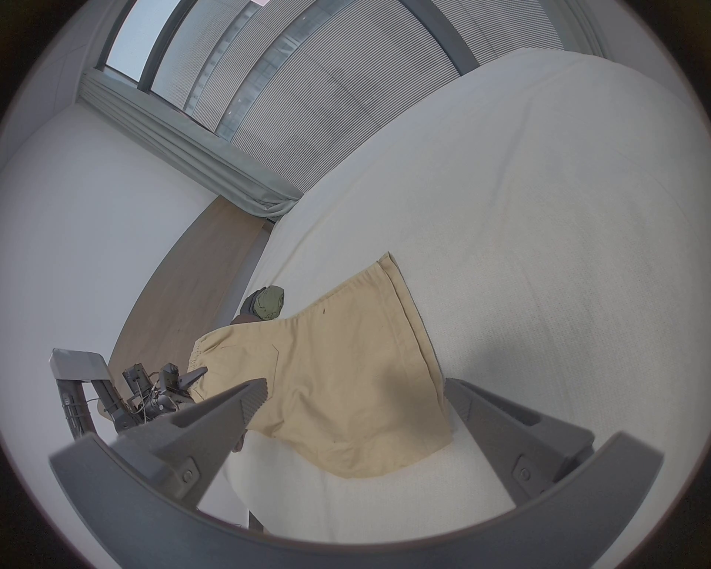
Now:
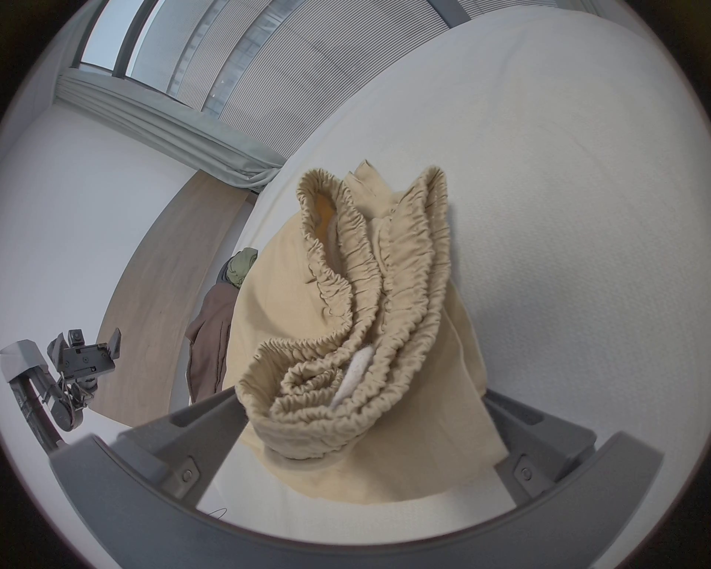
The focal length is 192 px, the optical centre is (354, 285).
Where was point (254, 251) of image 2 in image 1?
[281, 291]
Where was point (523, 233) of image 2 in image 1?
[474, 339]
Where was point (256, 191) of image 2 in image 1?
[272, 220]
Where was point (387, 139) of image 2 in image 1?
[404, 230]
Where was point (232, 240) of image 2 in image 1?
[249, 267]
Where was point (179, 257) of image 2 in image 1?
[199, 279]
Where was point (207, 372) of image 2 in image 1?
hidden
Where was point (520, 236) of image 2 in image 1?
[472, 340]
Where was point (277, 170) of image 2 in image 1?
[294, 203]
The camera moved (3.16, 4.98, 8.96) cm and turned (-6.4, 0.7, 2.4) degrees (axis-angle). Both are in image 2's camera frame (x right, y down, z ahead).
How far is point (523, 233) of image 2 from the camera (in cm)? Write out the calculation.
In image 1: (474, 339)
Lens distortion: too large to triangulate
Depth ≈ 6.7 cm
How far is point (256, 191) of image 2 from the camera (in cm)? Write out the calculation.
In image 1: (272, 220)
Lens distortion: too large to triangulate
Depth ≈ 115.9 cm
